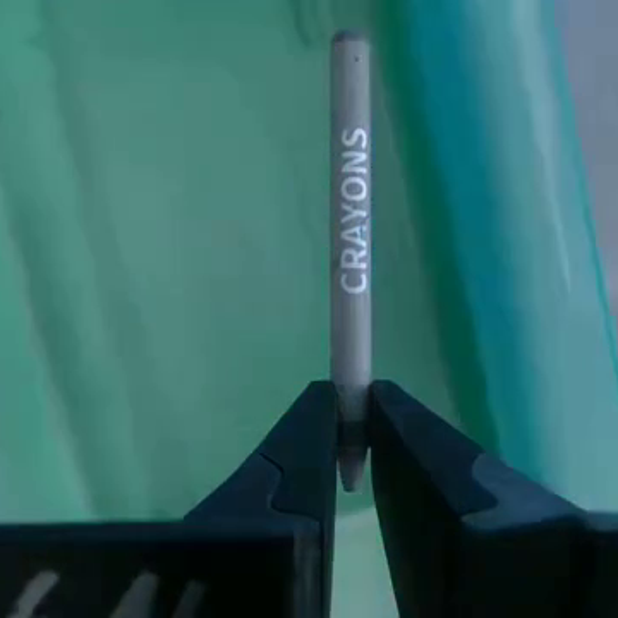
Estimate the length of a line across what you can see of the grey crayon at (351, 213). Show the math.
True size ≈ 8.5 cm
Edges: (351, 33), (351, 490)
Size in the image = 490 - 33 = 457 px
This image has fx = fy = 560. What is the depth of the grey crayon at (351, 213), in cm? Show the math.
Distance = focal length * true size / size in the image = 560 * 8.5 / 457 = 10.4 cm
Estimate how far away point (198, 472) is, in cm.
15.9
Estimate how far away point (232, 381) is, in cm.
16.0
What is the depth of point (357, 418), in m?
0.10
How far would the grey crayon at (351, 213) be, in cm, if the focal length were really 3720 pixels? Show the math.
Distance = focal length * true size / size in the image = 3720 * 8.5 / 457 = 69.2 cm
